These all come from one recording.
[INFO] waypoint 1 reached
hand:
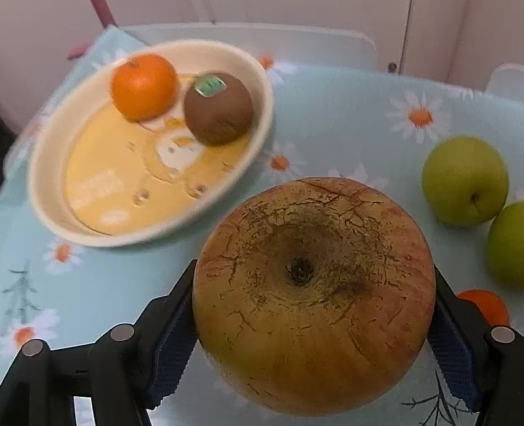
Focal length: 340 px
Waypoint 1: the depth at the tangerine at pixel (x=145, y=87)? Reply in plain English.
Approximately 23.7cm.

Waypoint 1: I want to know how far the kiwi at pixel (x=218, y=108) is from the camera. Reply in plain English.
Its depth is about 21.2cm.

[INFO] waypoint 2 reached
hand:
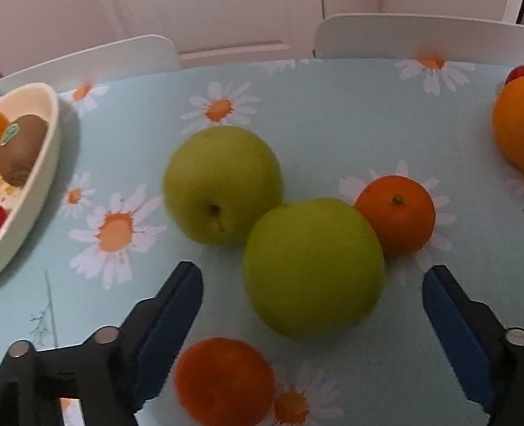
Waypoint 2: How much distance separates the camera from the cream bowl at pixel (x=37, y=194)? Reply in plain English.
Close to 18.2cm.

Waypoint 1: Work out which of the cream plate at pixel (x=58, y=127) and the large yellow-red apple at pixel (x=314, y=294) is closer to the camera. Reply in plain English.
The closer one is the large yellow-red apple.

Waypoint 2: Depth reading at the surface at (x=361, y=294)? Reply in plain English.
That's 10.4cm.

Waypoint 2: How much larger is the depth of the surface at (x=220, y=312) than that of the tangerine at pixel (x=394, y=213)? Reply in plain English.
2.6cm behind.

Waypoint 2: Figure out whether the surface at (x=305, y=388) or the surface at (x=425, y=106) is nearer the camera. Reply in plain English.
Looks like the surface at (x=305, y=388).

